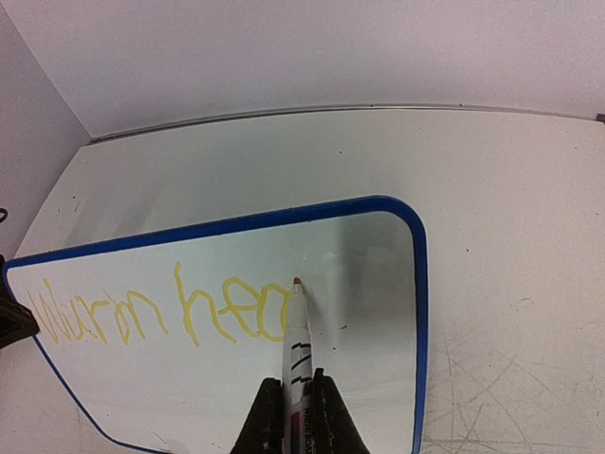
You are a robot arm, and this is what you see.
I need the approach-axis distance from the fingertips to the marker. About 17 millimeters.
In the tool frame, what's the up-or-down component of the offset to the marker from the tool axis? Up 6 millimeters.
